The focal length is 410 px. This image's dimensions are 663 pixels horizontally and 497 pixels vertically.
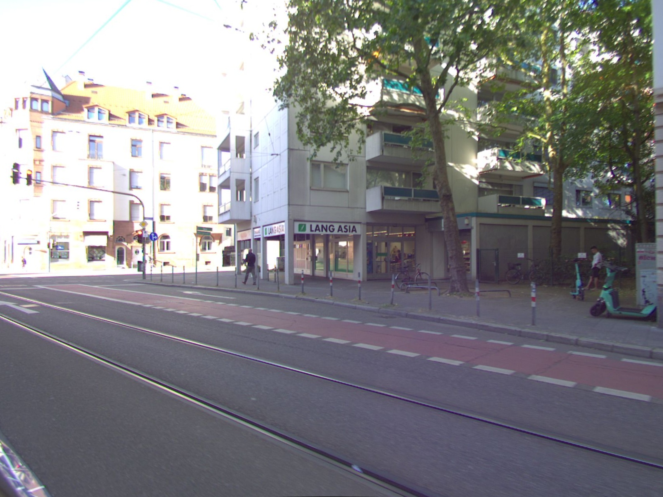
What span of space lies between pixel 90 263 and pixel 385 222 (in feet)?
120

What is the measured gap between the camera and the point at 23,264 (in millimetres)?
40578

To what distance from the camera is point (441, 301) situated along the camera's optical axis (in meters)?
12.8

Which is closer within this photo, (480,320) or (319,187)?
(480,320)

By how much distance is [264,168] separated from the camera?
965 inches

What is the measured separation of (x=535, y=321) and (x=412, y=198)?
13530 mm

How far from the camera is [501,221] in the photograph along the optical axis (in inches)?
844

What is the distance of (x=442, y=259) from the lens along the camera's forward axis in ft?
80.0

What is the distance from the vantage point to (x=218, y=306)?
1288 cm

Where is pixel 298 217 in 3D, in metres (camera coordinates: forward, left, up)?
(20.92, 1.64, 1.52)

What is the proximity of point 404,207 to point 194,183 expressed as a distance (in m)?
34.0

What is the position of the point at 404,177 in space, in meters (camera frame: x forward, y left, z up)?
(24.23, -4.27, 4.06)

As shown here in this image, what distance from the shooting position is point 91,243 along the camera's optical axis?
1728 inches

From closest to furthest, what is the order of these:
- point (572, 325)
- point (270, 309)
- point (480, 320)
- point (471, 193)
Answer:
point (572, 325) → point (480, 320) → point (270, 309) → point (471, 193)

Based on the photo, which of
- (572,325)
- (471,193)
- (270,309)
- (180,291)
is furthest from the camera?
(471,193)

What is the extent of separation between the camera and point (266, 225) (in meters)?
24.0

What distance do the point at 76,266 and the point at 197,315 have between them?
41035 mm

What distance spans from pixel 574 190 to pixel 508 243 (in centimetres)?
1270

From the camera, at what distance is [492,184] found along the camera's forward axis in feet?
88.9

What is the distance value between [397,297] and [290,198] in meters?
8.74

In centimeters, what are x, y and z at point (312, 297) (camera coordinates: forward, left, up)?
(1529, 69, -175)

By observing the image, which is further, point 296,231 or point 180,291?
point 296,231

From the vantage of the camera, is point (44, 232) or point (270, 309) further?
point (44, 232)
